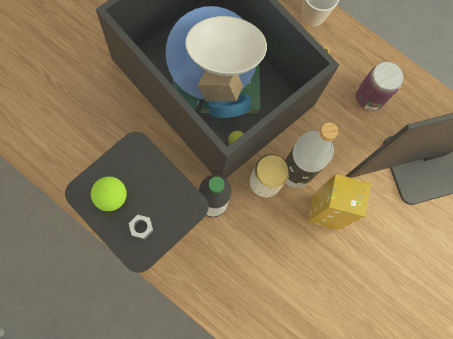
pixel (300, 80) depth (from camera) ... 47 in.
the bowl at pixel (226, 45) depth (from camera) ... 44 in.
pixel (127, 168) depth (from camera) ... 38 in.
pixel (120, 330) depth (from camera) ... 70 in.
